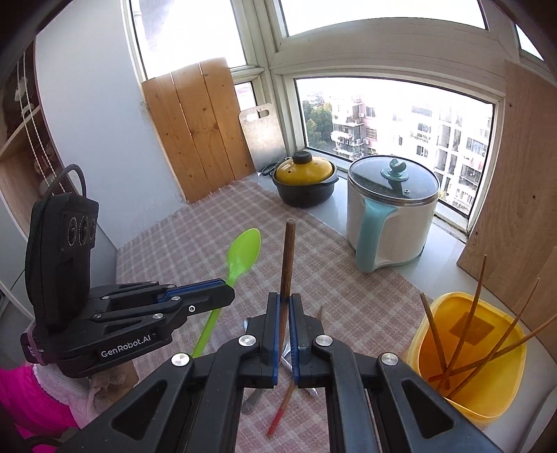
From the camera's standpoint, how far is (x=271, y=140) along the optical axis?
2.352ft

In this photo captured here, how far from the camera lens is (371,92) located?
42.3cm

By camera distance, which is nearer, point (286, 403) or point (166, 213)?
point (286, 403)

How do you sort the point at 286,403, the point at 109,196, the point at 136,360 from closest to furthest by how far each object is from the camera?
the point at 286,403
the point at 136,360
the point at 109,196

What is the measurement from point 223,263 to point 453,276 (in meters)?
0.479

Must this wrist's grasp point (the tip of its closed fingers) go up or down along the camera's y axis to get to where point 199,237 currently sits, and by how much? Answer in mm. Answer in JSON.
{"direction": "up", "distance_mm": 49}

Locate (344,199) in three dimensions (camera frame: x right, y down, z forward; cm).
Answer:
(16.8, -11.3, 53.9)

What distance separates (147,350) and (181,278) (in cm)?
36.9

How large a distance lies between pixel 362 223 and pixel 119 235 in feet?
2.361

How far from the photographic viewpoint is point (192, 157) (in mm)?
599

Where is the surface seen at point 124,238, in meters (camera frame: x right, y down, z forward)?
(-0.532, -0.013, 0.587)

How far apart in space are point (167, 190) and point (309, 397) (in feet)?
2.201

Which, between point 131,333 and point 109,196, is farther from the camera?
point 109,196

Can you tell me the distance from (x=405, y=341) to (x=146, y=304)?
13.18 inches

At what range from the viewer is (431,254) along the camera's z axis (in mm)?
360

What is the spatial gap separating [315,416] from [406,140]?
60.3 cm

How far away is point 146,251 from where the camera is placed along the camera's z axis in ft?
1.764

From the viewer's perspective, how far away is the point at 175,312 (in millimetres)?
123

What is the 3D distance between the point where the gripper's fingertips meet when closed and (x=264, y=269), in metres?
0.289

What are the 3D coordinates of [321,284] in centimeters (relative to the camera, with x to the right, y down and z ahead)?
(7.1, 7.5, 36.7)

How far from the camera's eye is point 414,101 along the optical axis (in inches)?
13.55

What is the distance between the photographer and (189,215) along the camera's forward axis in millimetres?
621

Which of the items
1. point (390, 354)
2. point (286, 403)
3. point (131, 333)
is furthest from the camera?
point (286, 403)

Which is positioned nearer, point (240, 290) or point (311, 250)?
point (240, 290)

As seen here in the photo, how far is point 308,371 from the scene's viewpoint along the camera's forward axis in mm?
67

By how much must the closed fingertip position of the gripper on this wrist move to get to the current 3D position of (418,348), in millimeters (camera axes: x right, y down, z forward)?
(116, 54, 8)

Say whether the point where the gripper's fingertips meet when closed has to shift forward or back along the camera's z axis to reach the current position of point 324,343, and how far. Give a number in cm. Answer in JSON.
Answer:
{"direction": "back", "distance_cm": 5.3}
